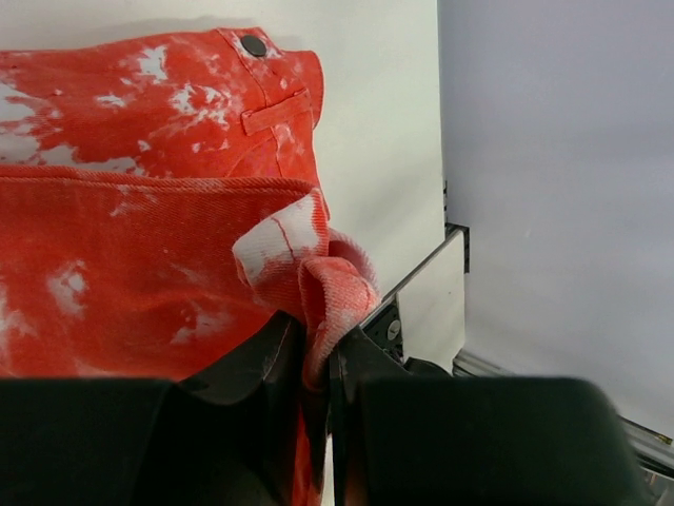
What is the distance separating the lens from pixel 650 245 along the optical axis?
49.6cm

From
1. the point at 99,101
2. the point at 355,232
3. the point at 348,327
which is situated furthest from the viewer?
the point at 355,232

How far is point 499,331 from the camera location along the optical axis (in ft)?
2.394

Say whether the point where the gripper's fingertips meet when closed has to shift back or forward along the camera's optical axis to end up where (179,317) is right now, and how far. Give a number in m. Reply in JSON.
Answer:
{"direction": "forward", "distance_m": 0.028}

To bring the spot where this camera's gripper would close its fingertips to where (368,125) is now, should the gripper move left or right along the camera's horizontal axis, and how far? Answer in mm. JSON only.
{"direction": "right", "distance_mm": 42}

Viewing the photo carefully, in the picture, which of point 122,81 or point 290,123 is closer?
point 122,81

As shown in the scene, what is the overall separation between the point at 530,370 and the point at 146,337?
712 mm

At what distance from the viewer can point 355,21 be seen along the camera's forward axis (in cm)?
37.7

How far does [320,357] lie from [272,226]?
0.126 ft

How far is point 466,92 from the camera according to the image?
0.550 meters

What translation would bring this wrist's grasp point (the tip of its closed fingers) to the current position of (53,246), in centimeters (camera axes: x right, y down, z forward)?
(-11.8, -2.3, 3.0)

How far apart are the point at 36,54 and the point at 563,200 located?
0.564 metres

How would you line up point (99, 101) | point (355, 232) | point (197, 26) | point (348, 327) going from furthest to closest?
point (355, 232) > point (197, 26) > point (99, 101) > point (348, 327)

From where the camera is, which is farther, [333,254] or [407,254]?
[407,254]

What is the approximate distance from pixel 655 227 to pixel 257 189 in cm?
53.8

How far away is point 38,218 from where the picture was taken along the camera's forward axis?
17.4cm

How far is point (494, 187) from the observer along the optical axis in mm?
594

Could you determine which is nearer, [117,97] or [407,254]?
[117,97]

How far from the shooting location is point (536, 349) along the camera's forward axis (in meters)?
0.693

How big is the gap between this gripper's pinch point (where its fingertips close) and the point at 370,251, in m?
0.352

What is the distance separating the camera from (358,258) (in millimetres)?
123

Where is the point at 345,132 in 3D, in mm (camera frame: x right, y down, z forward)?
(13, -127, 408)

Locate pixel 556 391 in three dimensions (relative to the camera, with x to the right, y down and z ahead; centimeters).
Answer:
(1.8, 1.1, 3.3)

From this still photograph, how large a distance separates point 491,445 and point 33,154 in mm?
236

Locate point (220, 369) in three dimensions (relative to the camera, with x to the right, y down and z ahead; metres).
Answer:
(-0.023, 0.022, 0.082)

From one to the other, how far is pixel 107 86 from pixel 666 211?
1.847 ft

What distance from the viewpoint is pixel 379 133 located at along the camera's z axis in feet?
1.470
